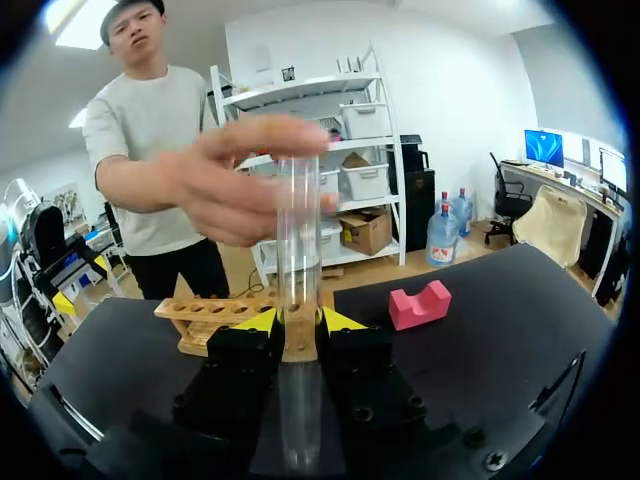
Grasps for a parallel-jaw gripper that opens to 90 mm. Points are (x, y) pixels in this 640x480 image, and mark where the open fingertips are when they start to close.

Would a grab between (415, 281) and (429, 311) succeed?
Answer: No

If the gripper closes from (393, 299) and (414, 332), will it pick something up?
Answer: Yes

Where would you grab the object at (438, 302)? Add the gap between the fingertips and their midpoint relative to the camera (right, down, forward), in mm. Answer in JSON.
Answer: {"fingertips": [[412, 291], [432, 331]], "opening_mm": 86, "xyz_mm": [163, 108, 252]}

